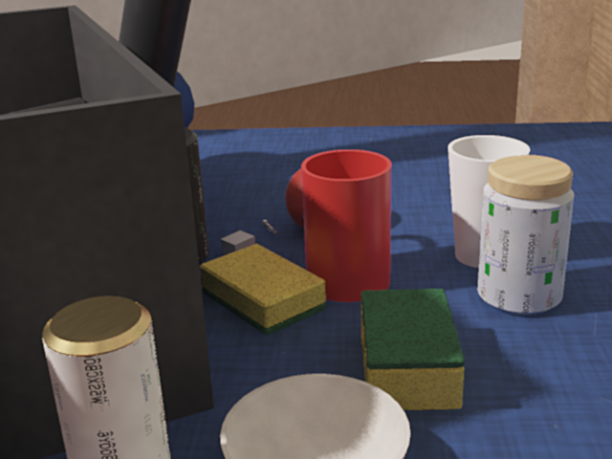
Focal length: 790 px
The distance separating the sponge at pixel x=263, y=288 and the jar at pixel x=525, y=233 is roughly 20.8cm.
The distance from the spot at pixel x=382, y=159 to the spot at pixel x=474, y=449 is 26.6cm.
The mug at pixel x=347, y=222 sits 63.8cm from the camera.
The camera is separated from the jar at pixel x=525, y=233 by 60.3cm.
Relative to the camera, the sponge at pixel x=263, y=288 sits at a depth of 63.7cm.
